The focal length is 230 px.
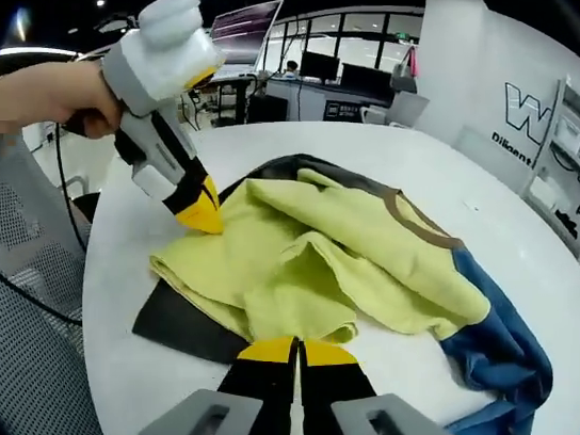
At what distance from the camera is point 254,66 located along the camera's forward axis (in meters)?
0.479

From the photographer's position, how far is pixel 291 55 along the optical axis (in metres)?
4.216

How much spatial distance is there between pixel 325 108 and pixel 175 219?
80.24 inches

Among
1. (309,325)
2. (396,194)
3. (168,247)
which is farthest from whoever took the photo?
(396,194)

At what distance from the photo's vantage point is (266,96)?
7.645 ft

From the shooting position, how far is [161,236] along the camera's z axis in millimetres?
196

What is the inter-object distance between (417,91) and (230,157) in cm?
253.7

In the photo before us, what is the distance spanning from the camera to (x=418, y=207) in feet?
0.971

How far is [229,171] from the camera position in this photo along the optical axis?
1.017ft

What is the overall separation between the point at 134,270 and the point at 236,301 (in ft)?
0.333

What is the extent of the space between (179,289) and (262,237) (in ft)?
0.280

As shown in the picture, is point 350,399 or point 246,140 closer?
point 350,399

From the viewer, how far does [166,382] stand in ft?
0.315

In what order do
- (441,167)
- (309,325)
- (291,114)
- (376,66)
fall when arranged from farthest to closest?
(376,66) > (291,114) > (441,167) > (309,325)

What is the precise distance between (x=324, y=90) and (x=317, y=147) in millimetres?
1797

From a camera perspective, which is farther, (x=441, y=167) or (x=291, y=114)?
(x=291, y=114)

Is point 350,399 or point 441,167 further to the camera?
point 441,167

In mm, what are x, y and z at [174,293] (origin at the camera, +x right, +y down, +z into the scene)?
(-89, 57, 149)

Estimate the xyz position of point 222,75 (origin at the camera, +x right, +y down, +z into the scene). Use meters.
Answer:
(-0.168, -0.359, 0.462)

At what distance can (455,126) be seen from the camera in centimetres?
179.3

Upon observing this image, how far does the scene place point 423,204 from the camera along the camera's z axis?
1.007ft

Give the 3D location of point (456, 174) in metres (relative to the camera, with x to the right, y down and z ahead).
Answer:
(0.457, -0.130, 0.487)

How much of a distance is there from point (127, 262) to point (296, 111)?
233.6 centimetres
